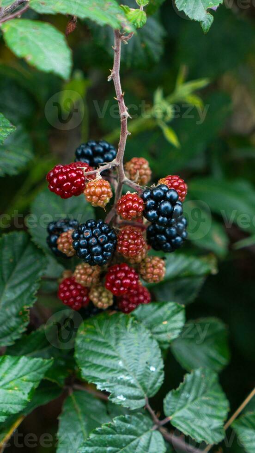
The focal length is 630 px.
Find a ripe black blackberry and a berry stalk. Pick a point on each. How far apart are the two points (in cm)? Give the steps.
Ripe black blackberry: at (94, 242), depth ≈ 25.2 cm
Berry stalk: at (123, 119), depth ≈ 23.9 cm
Gap in the image plane ≈ 4.9 cm
Depth gap = 25.2 − 23.9 = 1.3 cm
Straight-line distance = √(gap in the image plane² + depth gap²) = √(4.9² + 1.3²) = 5.1 cm
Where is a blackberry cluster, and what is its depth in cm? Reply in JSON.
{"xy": [110, 243], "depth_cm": 25.7}
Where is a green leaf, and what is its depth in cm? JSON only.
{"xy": [119, 358], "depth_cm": 28.3}
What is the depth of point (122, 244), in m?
0.26
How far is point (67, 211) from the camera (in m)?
0.33
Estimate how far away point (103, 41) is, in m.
0.34
